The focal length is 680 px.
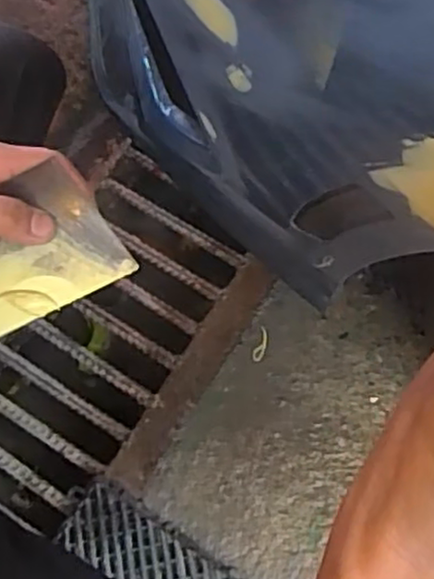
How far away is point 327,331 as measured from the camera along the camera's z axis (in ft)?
2.70

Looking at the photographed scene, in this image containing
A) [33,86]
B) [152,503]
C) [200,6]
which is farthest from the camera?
[152,503]

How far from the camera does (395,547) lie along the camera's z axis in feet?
0.70

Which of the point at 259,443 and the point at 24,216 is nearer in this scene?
the point at 24,216

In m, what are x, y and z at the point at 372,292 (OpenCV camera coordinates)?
(0.190, 0.003, 0.822)

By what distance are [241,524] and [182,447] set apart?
0.11m

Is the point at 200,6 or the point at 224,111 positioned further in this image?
the point at 224,111

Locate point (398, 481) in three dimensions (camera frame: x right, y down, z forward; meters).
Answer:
(0.058, 0.061, 0.216)

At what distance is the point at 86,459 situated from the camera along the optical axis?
2.669 feet

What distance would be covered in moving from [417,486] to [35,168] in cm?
32.0

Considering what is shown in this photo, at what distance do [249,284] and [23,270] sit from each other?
425 mm

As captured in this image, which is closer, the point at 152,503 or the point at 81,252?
the point at 81,252

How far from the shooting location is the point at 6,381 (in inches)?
37.44

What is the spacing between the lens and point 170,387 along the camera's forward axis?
82.0 cm

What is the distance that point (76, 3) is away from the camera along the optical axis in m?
0.95

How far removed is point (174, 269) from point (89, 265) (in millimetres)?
416

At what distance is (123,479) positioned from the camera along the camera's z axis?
792mm

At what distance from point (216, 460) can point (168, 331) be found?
207mm

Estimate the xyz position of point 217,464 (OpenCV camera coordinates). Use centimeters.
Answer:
(0.2, 20.0, 79.6)

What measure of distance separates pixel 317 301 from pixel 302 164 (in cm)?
25.8

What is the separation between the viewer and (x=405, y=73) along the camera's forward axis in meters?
0.25

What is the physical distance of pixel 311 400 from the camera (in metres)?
0.81

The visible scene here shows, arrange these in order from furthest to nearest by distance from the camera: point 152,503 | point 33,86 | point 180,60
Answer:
point 152,503 > point 33,86 > point 180,60
